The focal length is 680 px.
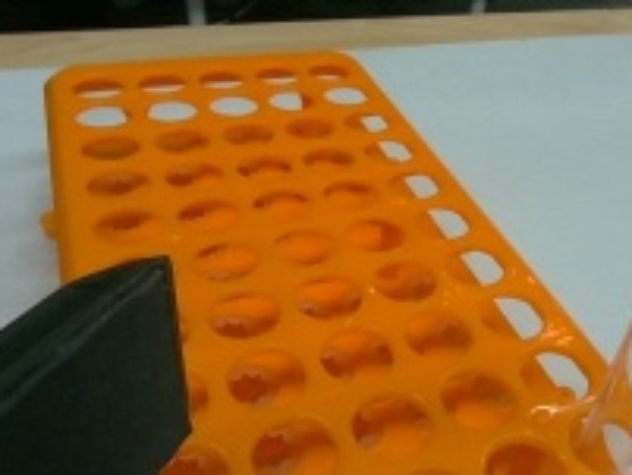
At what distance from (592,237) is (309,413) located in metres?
0.186

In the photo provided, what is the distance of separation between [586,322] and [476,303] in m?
0.085

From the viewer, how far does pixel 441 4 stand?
2205mm

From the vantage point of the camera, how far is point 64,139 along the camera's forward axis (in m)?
0.247

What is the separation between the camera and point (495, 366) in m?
0.168

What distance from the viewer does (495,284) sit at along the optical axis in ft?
0.633

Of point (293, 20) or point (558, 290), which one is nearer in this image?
point (558, 290)

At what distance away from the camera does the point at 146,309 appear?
0.083 meters

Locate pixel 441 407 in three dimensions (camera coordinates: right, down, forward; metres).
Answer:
(0.030, 0.040, 0.158)

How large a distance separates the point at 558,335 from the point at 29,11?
1834 mm

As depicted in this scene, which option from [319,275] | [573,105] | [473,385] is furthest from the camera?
[573,105]

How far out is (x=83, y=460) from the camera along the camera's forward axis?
0.237 feet

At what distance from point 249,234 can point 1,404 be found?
0.148 meters

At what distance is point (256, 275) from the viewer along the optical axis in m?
0.195

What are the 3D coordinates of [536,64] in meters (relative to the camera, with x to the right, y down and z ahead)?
(0.144, -0.115, 0.435)

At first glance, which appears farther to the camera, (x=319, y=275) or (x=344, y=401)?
(x=319, y=275)

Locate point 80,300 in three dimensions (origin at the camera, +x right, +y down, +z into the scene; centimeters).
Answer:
(-2.5, 0.7, 7.9)

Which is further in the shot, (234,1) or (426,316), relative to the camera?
(234,1)

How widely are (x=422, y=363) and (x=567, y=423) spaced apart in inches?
1.50

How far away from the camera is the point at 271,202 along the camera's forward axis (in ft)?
0.744

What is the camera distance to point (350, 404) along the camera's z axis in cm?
15.9

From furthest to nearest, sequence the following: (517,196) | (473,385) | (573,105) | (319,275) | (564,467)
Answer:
(573,105), (517,196), (319,275), (473,385), (564,467)

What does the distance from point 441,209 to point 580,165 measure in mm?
151
